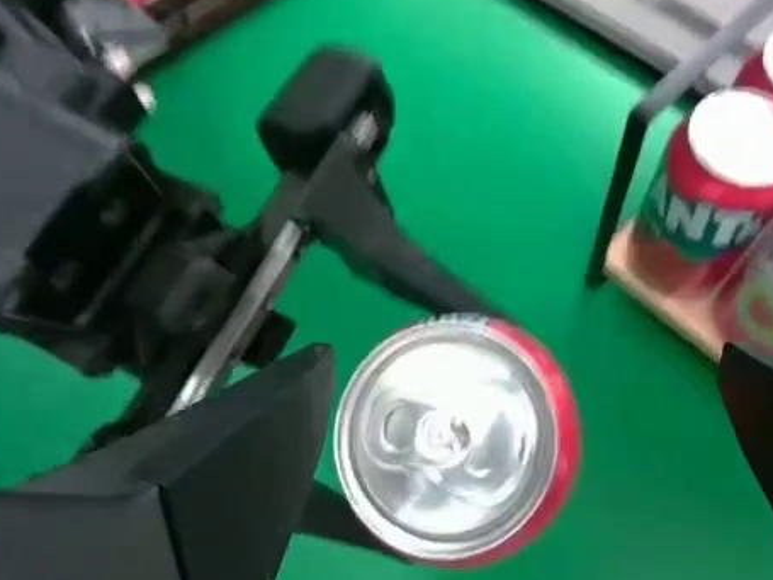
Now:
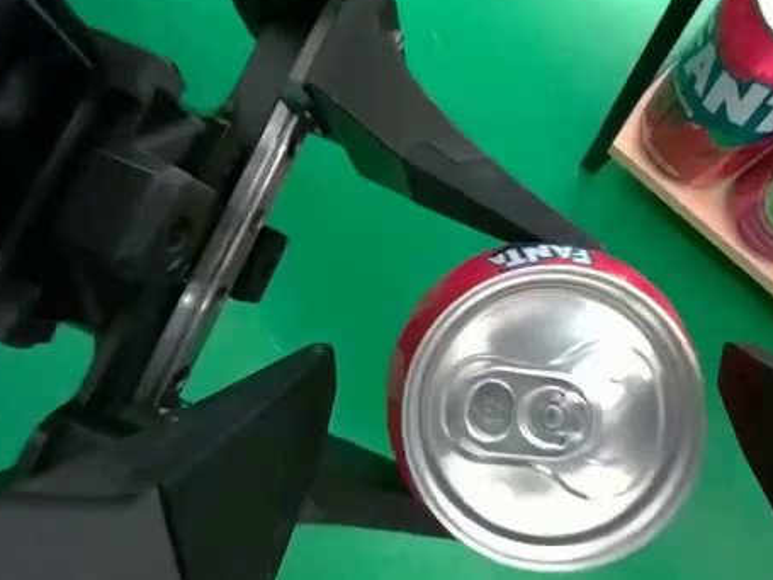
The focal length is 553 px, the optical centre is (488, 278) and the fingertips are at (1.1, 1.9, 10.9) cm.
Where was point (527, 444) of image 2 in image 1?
[423, 457]
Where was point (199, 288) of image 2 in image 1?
[219, 341]
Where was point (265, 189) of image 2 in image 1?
[275, 280]
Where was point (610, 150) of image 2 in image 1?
[605, 268]
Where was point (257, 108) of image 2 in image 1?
[274, 224]
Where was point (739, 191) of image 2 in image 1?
[722, 300]
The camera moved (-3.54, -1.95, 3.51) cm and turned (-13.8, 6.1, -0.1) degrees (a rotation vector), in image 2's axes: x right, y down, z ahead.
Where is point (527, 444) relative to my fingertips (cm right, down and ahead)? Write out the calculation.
Same point in image 1: (423, 457)
Lens distortion: small
Without the rotation = (423, 457) rotated by (13.8, -6.1, 0.1) degrees = (366, 320)
Disparity in x = 366 - 527 = -161 px
Pixels from centre = 366 - 488 = -122 px
Depth = (focal length × move right - pixels from centre × move ahead) / disparity = (553 × (-3.54) - (-122) × 3.51) / (-161) = (-1957.62 - (-428.22)) / (-161) = -1529.4 / (-161) = 9.5 cm
Right of the camera = (x - centre x) × depth / focal length = (527 - 488) × 9.5 / 553 = 0.7 cm
Down from the camera = (y - centre y) × depth / focal length = (444 - 278) × 9.5 / 553 = 2.9 cm
Offset = (right, down, depth) - fingertips = (0.7, 2.9, 9.5) - (1.1, 1.9, 10.9) = (-0.4, 1.0, -1.4) cm
If I closed now, would that point be between the fingertips? yes
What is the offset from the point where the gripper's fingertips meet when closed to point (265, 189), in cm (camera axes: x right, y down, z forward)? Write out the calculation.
Same point in image 1: (275, 280)
Lens distortion: small
Without the rotation = (275, 280) rotated by (13.8, -6.1, 0.1) degrees = (196, 140)
Disparity in x = 196 - 265 = -69 px
Pixels from centre = 196 - 488 = -292 px
Depth = (focal length × move right - pixels from centre × move ahead) / disparity = (553 × (-3.54) - (-292) × 3.51) / (-69) = (-1957.62 - (-1024.92)) / (-69) = -932.7 / (-69) = 13.5 cm
Right of the camera = (x - centre x) × depth / focal length = (265 - 488) × 13.5 / 553 = -5.4 cm
Down from the camera = (y - centre y) × depth / focal length = (189 - 278) × 13.5 / 553 = -2.2 cm
Offset = (right, down, depth) - fingertips = (-5.4, -2.2, 13.5) - (1.1, 1.9, 10.9) = (-6.5, -4.1, 2.6) cm
If I closed now, would that point be between the fingertips? no
